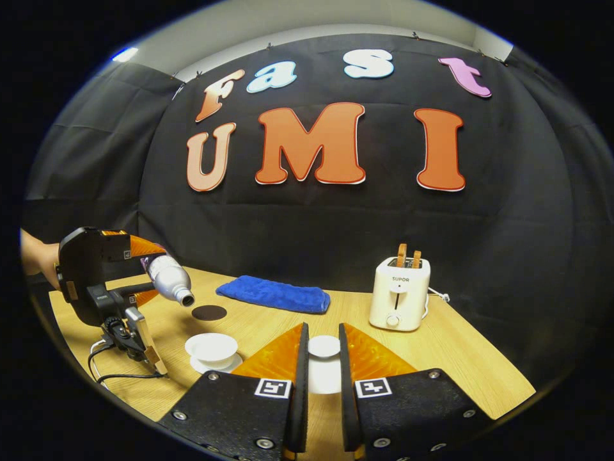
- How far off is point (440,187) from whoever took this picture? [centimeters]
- Point (440,187) sits about 48 centimeters away.
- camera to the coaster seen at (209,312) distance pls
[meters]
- Looks like 0.49 meters.
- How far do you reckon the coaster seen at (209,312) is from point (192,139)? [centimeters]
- The distance is about 91 centimeters.
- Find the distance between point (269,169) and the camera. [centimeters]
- Maybe 70 centimeters.
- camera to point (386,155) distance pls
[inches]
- Estimated at 21 inches.
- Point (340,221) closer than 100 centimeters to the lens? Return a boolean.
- True
